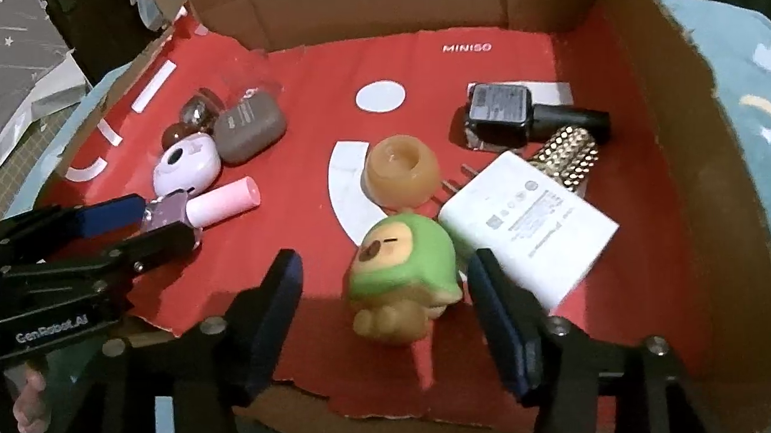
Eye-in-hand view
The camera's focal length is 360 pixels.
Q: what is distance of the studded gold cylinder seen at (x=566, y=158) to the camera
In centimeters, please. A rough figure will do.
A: 14 cm.
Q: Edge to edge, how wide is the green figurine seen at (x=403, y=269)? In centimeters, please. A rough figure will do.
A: 4 cm.
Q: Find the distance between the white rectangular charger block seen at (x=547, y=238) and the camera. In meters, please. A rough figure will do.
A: 0.12 m.
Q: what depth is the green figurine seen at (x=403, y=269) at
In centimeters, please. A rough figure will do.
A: 11 cm.
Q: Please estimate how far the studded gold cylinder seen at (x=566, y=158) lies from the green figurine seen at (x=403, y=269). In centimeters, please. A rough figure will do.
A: 9 cm.
